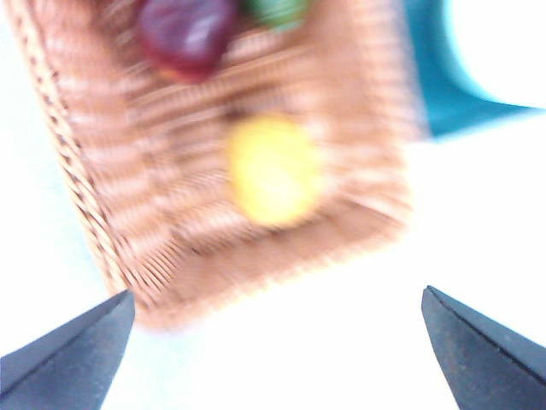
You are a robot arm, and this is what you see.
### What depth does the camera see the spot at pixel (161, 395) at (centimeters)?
29.7

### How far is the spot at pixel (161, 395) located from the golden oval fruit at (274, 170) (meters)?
0.199

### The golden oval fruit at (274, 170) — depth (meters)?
0.227

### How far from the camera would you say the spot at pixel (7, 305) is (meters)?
0.288

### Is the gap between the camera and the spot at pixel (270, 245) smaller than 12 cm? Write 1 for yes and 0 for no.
0

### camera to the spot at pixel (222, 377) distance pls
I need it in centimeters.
29.7

